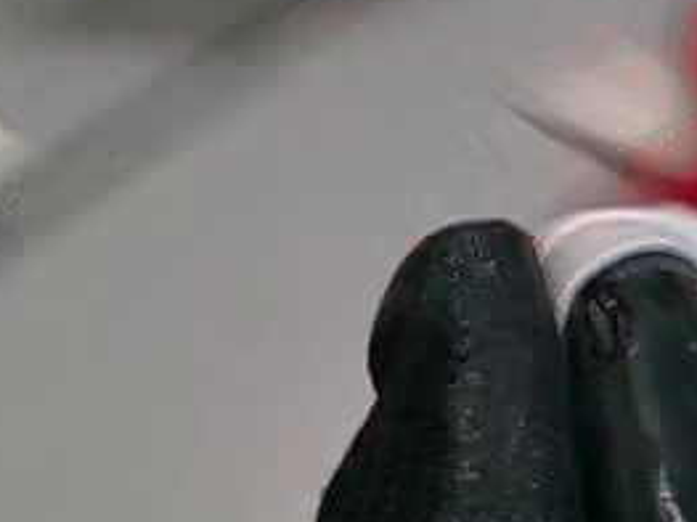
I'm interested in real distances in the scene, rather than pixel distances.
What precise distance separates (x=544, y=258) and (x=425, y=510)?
36mm

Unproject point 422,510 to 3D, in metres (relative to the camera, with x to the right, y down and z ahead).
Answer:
(0.004, 0.014, 0.061)

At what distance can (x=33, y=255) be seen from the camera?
0.53 m

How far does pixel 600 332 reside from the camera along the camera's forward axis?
7.7 cm

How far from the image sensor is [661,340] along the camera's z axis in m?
0.07

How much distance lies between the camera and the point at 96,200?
56.9 centimetres

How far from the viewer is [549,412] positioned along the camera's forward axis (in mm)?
68

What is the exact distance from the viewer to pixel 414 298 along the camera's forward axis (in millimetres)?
82

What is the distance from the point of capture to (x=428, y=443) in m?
0.07

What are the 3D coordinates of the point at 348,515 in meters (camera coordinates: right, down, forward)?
(0.000, 0.015, 0.067)

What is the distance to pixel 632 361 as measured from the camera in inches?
2.82

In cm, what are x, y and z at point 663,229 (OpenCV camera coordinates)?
(2.8, -0.3, 9.6)

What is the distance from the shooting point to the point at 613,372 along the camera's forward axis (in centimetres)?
7.1
